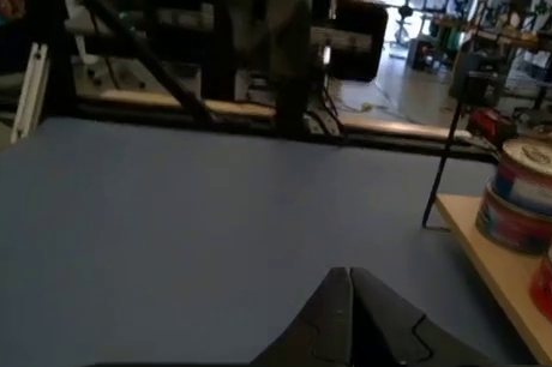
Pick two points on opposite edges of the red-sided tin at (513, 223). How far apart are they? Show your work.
Real size ≈ 3.9 cm
Opposite edges: (501, 245), (521, 209)
Size in pixels = √((521 − 501)² + (245 − 209)²) = 41 px
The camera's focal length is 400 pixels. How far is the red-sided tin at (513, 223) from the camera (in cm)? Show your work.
Depth = focal length × real size / size in pixels = 400 × 3.9 / 41 = 38.0 cm
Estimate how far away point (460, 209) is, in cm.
43.2
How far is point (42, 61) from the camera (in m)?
0.56
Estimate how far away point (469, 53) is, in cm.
388.6
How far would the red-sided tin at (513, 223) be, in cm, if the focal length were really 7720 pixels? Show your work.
Depth = focal length × real size / size in pixels = 7720 × 3.9 / 41 = 734.3 cm
